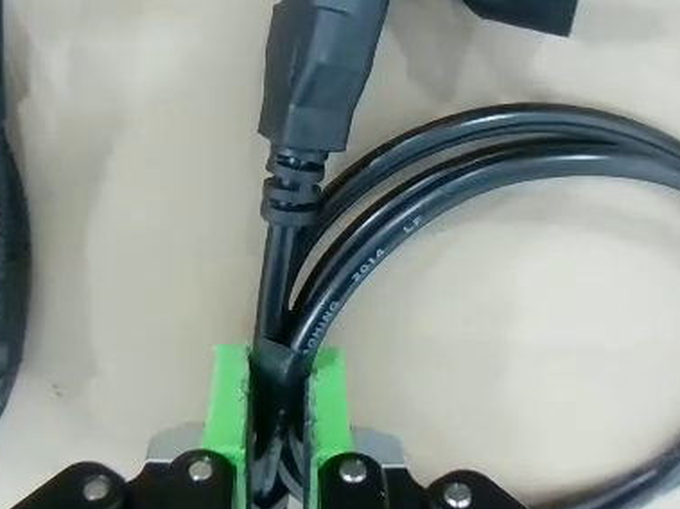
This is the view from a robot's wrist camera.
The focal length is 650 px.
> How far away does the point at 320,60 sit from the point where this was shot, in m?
0.115 m
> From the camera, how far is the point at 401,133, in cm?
14.2 cm
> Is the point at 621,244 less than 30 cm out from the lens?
yes
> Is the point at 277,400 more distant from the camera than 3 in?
yes
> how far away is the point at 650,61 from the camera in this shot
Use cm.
14.3 cm
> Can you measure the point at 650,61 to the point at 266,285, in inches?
4.2 in
